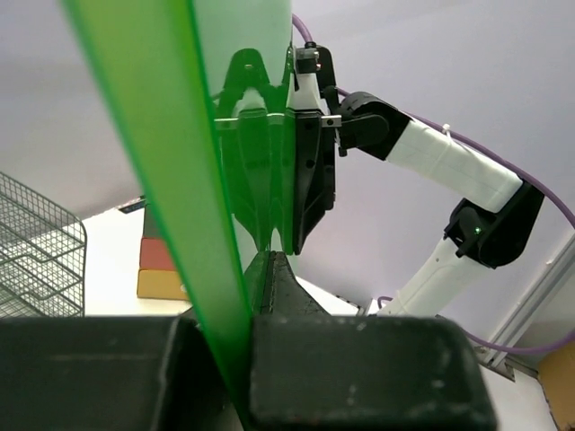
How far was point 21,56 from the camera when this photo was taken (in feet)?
2.079

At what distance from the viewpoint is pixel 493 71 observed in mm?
669

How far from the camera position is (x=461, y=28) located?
66.5 cm

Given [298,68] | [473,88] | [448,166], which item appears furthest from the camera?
[473,88]

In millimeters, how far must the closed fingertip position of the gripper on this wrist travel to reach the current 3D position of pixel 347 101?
305

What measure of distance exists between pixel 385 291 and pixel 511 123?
1.538ft

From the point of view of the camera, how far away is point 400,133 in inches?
15.54

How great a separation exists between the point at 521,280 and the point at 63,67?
107.5 cm

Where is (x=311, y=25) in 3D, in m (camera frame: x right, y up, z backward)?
(0.066, 0.418, -0.757)

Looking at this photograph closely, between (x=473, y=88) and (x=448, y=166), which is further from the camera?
(x=473, y=88)

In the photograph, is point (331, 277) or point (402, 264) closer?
point (402, 264)

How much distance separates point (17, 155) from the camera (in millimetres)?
699

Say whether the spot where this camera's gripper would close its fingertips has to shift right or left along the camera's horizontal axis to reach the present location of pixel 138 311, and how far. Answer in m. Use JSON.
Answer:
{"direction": "left", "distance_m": 0.271}

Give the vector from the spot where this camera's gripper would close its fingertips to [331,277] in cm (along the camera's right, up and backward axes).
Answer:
(14.0, -13.9, -79.9)

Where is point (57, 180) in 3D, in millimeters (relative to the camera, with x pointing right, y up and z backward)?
(-513, 89, -801)

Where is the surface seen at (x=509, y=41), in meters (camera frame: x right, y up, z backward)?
(0.424, 0.328, -0.646)

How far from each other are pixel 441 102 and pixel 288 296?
0.751 m

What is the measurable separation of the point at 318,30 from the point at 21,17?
1.829 feet

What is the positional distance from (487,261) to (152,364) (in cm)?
53.3

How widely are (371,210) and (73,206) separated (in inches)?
28.92

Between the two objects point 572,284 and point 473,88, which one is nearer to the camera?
point 473,88

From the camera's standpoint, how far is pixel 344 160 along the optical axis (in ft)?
2.737

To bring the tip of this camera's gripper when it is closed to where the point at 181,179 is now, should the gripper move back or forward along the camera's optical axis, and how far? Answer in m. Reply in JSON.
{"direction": "back", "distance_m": 0.101}

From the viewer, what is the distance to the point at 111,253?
810 mm

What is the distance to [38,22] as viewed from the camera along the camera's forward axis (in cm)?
63.9

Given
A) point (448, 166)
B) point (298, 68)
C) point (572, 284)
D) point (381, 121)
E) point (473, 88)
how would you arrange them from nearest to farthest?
point (298, 68) → point (381, 121) → point (448, 166) → point (473, 88) → point (572, 284)

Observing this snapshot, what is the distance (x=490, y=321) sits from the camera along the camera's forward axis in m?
0.827
